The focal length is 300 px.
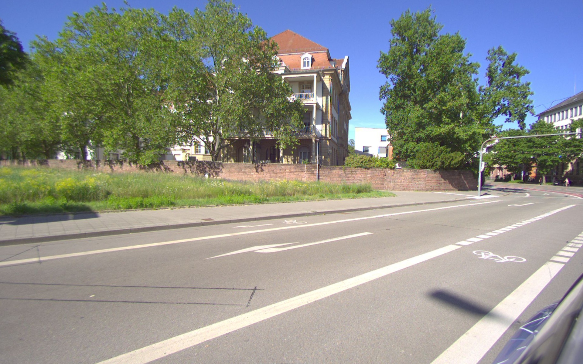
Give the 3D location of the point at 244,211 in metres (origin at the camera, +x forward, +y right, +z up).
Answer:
(11.46, -1.64, -1.22)

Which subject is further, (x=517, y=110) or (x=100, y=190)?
(x=517, y=110)

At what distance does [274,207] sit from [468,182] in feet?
102

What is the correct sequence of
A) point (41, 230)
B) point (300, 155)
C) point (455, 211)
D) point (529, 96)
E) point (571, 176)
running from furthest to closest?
1. point (571, 176)
2. point (300, 155)
3. point (529, 96)
4. point (455, 211)
5. point (41, 230)

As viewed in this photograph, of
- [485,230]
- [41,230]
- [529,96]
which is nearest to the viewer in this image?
[41,230]

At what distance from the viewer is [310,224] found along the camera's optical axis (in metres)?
9.85

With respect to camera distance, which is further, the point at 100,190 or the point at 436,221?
the point at 100,190

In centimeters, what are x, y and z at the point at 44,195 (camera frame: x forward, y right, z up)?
(1048, -846, -58)

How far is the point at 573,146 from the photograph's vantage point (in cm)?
5870

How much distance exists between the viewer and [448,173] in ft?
108

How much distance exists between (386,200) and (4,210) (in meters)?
17.0

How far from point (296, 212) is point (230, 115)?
739 inches

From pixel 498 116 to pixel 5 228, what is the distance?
39.2 m

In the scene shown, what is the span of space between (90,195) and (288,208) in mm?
7664

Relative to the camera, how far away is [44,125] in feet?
115

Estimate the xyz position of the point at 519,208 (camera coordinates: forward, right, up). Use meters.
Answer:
(15.62, 12.05, -1.51)

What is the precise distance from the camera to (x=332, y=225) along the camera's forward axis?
9.65 m

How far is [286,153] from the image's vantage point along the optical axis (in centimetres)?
4371

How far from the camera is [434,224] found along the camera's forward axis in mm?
10203

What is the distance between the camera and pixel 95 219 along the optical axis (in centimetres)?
877

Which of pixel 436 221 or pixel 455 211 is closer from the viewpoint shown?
pixel 436 221

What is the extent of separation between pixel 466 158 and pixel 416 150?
6351 mm

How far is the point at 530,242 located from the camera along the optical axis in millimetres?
7251
